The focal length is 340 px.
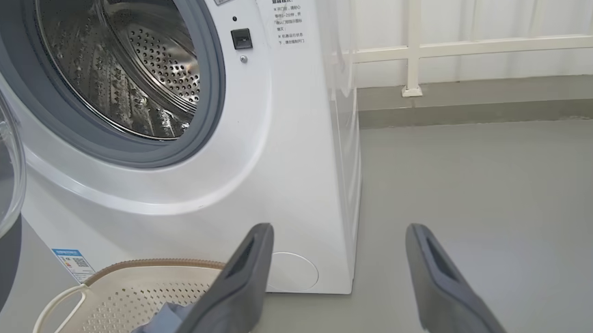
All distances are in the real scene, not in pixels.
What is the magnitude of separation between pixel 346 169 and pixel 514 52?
992mm

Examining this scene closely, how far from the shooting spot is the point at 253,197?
487mm

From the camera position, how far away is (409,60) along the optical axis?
108.4 cm

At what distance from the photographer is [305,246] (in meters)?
0.52

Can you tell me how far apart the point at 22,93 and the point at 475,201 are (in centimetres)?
84.5

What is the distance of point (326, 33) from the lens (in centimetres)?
38.4

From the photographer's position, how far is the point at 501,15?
3.332ft

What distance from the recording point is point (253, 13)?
36.9 cm

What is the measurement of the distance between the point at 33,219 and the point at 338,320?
55.0cm

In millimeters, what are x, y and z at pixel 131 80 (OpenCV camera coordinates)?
(-306, -161, 661)

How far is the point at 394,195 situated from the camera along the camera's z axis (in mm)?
811

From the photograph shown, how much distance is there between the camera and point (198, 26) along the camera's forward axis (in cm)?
38.7

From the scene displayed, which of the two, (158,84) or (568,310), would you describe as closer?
(568,310)

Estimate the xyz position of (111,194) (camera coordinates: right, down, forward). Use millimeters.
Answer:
(-292, 46, 559)

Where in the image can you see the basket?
(61, 316)

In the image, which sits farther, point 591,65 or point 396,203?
point 591,65

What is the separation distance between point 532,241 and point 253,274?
721 mm

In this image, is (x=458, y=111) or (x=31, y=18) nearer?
(x=31, y=18)
